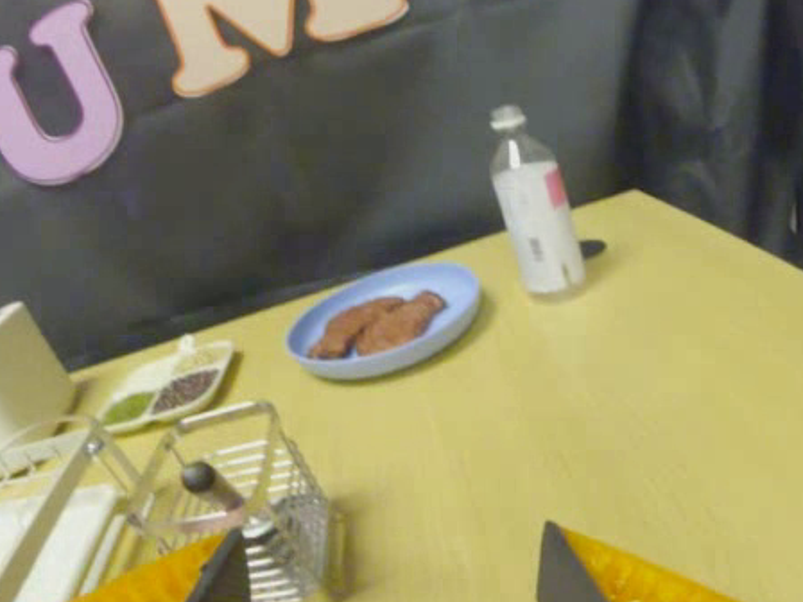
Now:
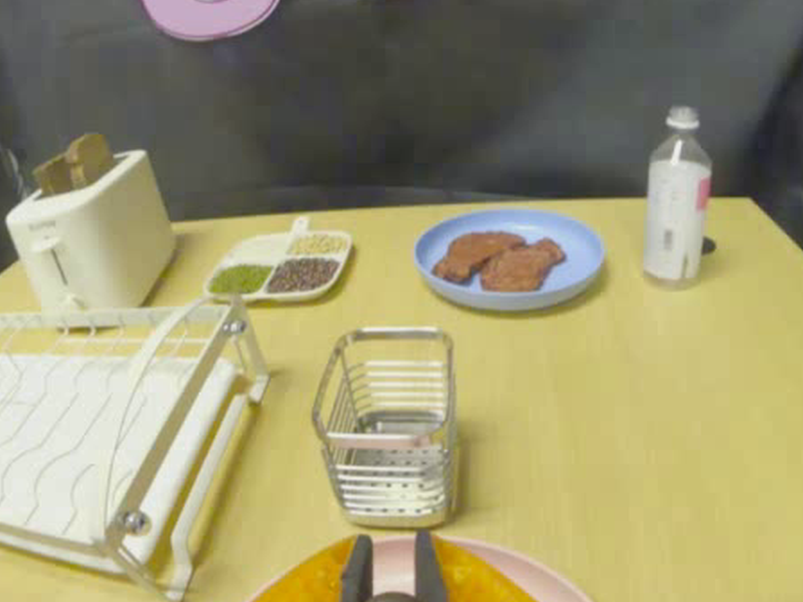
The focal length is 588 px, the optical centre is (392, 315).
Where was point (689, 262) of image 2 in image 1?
[569, 267]
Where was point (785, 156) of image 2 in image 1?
[661, 137]
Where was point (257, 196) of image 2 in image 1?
[155, 329]
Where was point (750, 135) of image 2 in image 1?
[612, 125]
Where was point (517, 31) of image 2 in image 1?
[354, 94]
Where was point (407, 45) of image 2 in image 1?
[255, 138]
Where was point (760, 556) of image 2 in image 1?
[743, 563]
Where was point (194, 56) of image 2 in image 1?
[60, 200]
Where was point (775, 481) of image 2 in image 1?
[736, 470]
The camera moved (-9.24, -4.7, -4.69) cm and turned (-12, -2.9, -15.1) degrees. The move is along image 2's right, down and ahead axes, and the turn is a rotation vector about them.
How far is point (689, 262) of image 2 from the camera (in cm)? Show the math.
In image 1: (569, 267)
Lens distortion: too large to triangulate
Estimated depth ≈ 55.4 cm
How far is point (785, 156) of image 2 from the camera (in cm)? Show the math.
In image 1: (661, 137)
Lens distortion: too large to triangulate
Estimated depth ≈ 73.1 cm
